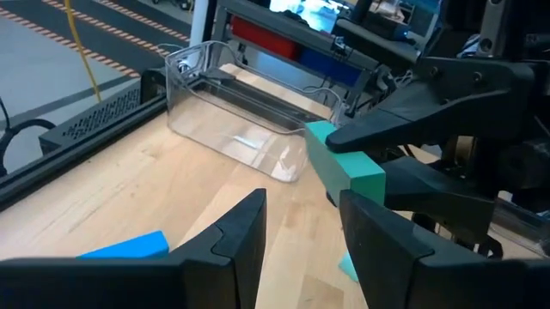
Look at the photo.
1. From the camera's view, can you rule out the teal block @ [348, 171] being to the right of the blue bar block @ [148, 245]?
No.
2. If this photo were flipped horizontally, which side of the teal block @ [348, 171] would the blue bar block @ [148, 245] appear on, left or right?
Right.
